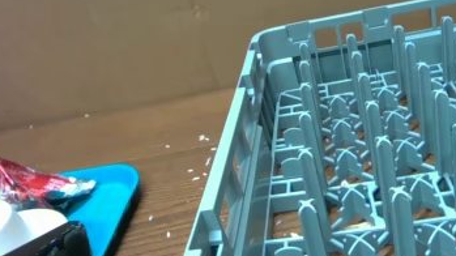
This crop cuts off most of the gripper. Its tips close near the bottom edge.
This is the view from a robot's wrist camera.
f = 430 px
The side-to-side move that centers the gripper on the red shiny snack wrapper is 27.8 centimetres left.
